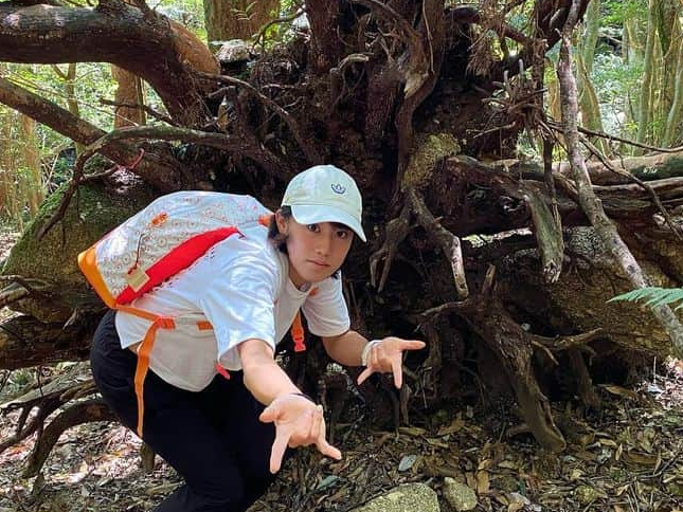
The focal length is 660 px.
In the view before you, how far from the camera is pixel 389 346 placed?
7.65ft

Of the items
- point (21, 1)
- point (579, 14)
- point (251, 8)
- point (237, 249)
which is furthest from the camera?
point (251, 8)

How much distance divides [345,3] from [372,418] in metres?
2.16

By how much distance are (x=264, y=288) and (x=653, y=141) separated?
20.5ft

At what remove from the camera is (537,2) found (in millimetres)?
2683

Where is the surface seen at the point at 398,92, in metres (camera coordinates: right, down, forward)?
(0.28, -0.79, 3.10)

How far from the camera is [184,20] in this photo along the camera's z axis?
43.8 feet

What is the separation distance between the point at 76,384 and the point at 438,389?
1953 millimetres

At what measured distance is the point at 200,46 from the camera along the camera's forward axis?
3.44 meters

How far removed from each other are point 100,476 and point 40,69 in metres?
9.74

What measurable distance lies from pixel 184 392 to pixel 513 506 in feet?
4.90

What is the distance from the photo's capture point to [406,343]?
2.32 metres

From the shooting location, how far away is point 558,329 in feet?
11.3

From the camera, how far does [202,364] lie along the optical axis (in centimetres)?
240

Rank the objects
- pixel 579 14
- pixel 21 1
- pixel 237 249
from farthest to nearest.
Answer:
pixel 21 1 > pixel 579 14 > pixel 237 249

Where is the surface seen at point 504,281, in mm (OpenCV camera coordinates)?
(829, 127, 3341)

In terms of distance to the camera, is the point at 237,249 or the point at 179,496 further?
the point at 179,496

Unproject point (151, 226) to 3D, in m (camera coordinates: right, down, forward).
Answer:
(-0.63, -0.10, 2.19)

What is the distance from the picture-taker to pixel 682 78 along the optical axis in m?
6.02

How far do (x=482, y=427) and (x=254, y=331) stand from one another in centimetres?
200

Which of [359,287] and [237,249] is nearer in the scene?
[237,249]

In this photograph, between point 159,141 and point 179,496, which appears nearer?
point 179,496

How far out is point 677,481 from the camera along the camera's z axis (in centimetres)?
290
